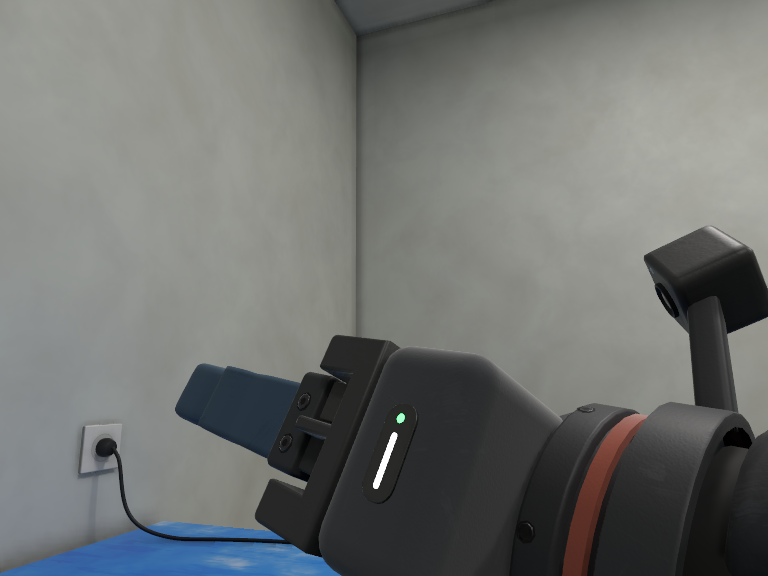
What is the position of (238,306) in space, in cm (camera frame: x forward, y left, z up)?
(141.4, 39.8, -5.1)

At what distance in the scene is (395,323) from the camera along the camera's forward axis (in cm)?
211.1

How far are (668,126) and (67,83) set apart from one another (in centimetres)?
188.0

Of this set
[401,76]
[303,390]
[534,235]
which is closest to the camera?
[303,390]

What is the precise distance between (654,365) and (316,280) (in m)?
1.20

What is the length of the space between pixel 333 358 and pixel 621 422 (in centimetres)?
6.6

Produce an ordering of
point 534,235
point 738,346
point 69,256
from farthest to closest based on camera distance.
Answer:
point 534,235 → point 738,346 → point 69,256

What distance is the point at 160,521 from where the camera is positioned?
1100 millimetres

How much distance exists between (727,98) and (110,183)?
6.533 ft

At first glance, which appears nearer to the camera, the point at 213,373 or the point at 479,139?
the point at 213,373

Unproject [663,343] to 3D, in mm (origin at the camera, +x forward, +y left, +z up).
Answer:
(1764, -953, -189)

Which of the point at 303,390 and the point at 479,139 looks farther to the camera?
the point at 479,139

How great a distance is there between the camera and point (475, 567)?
94mm

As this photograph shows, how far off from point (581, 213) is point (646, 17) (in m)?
0.81

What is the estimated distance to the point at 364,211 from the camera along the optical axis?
7.394 feet

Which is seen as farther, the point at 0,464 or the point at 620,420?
the point at 0,464

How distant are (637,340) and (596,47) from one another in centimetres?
115.1

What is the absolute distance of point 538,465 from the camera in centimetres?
10.6

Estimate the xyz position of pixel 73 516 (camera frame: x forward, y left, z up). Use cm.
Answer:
(91.4, 54.9, -40.4)

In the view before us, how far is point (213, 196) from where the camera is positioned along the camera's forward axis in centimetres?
134.8

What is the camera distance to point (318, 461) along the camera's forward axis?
111 mm

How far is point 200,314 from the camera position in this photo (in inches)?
49.88

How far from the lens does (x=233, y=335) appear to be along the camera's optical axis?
1.38 m
